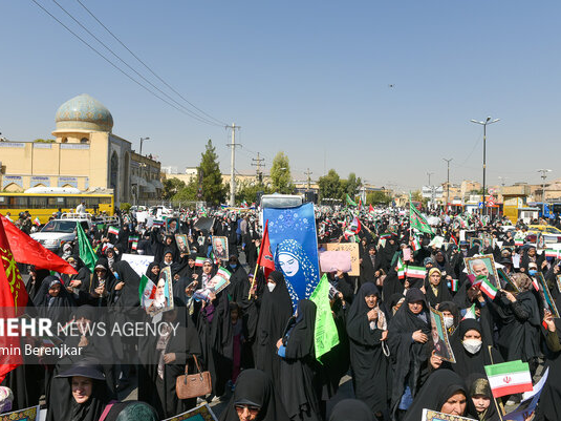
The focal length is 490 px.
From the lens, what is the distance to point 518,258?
9317mm

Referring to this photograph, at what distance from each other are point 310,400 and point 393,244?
25.3 ft

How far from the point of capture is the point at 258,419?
9.34 ft

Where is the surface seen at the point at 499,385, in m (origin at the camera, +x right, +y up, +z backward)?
(1.37, -1.10, -3.09)

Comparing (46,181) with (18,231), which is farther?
(46,181)

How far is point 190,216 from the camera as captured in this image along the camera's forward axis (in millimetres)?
25243

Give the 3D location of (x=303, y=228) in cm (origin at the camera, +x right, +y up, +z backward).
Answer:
(37, -29, -791)

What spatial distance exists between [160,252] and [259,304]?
16.4ft

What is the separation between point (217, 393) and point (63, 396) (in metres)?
2.66

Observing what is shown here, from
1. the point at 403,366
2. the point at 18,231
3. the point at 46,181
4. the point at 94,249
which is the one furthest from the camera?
the point at 46,181

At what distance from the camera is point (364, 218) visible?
24853 millimetres

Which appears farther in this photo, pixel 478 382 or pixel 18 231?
pixel 18 231

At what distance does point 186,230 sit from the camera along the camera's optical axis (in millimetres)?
19562

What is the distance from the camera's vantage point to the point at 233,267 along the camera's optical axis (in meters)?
8.01

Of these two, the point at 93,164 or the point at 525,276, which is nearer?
the point at 525,276

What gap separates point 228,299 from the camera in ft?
18.5

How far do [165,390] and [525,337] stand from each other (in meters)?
3.59

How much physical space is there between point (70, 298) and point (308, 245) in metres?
3.61

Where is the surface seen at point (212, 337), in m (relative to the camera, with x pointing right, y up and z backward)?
(-0.74, -1.39, -5.38)

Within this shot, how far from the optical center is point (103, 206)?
31407mm

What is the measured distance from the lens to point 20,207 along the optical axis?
28154 mm

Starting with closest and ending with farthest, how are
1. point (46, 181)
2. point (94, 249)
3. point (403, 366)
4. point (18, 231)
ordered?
1. point (403, 366)
2. point (18, 231)
3. point (94, 249)
4. point (46, 181)

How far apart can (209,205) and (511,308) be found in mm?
53044
